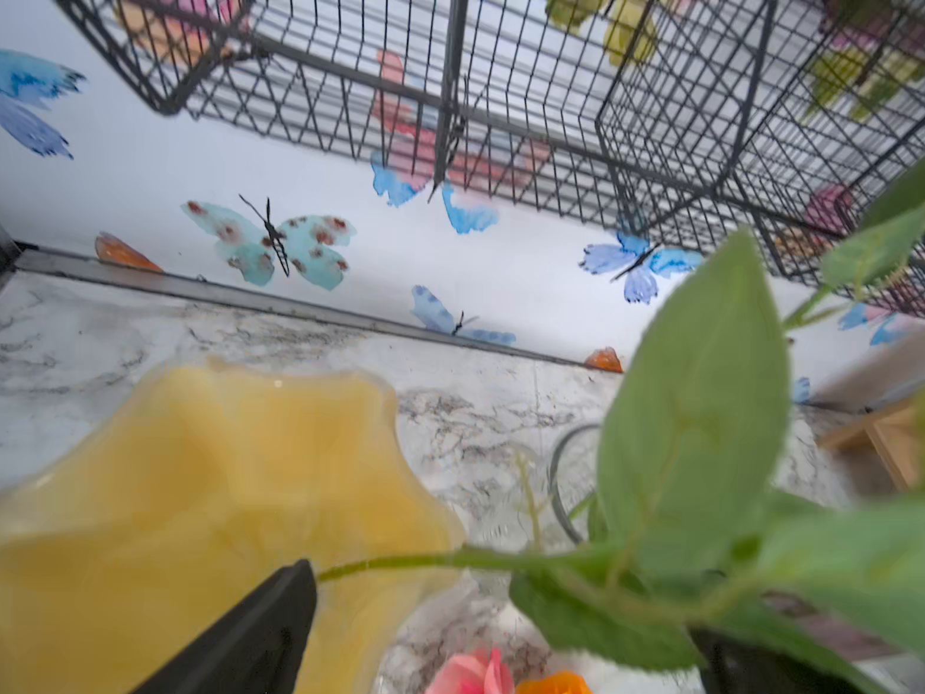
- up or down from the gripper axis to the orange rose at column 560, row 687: down
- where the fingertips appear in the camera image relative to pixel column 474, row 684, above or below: above
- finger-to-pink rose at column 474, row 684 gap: 0.224 m
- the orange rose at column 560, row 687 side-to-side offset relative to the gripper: 0.050 m right
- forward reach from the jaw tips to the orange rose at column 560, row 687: 0.108 m
